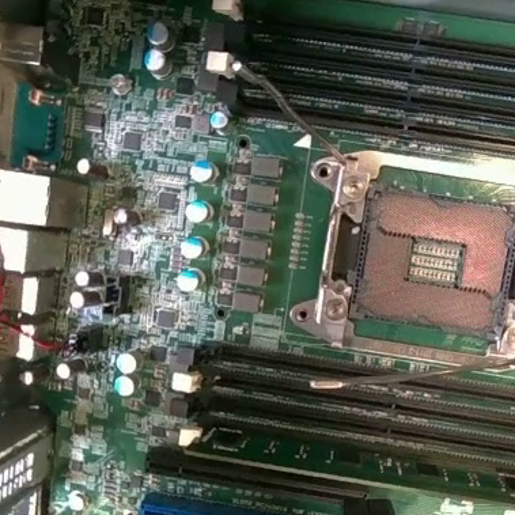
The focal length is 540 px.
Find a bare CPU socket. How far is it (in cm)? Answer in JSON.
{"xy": [431, 256], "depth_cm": 20.8}
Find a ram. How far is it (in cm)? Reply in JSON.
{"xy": [404, 461], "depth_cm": 20.9}
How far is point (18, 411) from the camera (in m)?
0.220
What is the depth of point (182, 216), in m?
0.211
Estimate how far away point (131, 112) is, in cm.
20.8
